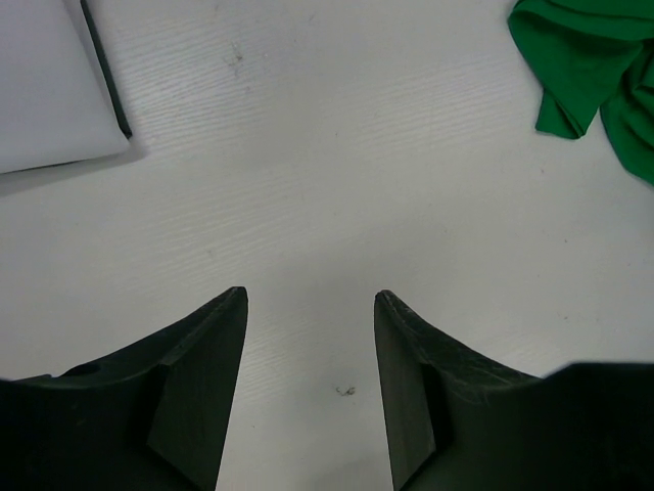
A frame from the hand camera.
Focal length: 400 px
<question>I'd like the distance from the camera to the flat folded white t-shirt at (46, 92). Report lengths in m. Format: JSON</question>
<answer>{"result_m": 0.232}</answer>
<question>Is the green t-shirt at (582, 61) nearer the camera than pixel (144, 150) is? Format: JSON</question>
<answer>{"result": false}</answer>
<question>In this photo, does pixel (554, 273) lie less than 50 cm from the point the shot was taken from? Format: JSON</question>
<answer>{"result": true}</answer>
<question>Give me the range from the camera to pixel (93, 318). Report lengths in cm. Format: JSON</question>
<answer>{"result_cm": 29.1}</answer>
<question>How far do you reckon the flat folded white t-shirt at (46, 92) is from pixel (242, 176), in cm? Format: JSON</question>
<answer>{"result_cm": 12.7}</answer>
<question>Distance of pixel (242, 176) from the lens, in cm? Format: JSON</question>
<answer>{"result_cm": 29.4}</answer>
